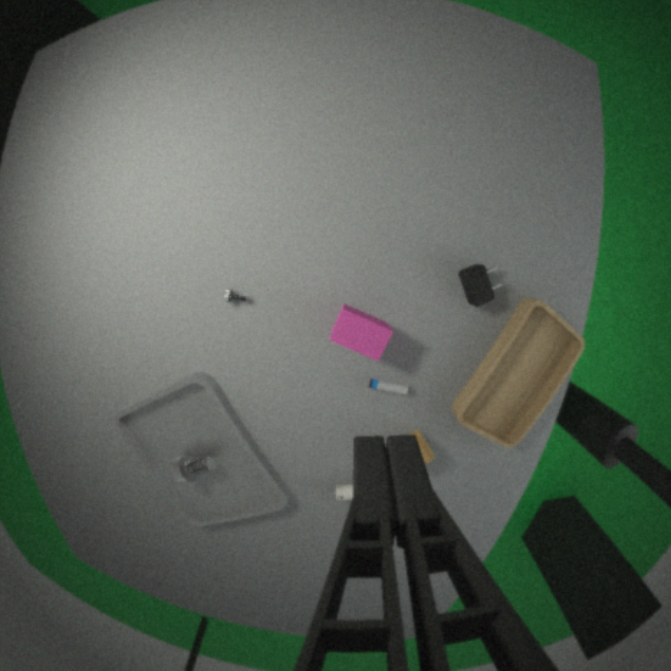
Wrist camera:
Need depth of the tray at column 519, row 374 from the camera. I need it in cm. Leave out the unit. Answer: 33.6
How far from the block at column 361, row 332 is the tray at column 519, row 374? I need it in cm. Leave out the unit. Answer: 20.9
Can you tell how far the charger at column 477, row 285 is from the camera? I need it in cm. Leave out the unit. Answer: 29.4
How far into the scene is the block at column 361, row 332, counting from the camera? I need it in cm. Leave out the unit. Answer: 29.7
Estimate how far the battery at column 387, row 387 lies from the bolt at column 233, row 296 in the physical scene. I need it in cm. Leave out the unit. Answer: 19.1
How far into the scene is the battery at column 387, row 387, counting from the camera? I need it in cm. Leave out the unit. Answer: 33.8
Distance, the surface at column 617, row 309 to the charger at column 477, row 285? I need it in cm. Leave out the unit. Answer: 137.5
